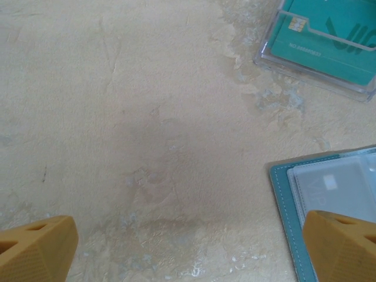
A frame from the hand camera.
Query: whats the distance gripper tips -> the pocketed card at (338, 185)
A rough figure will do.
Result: 0.14 metres.
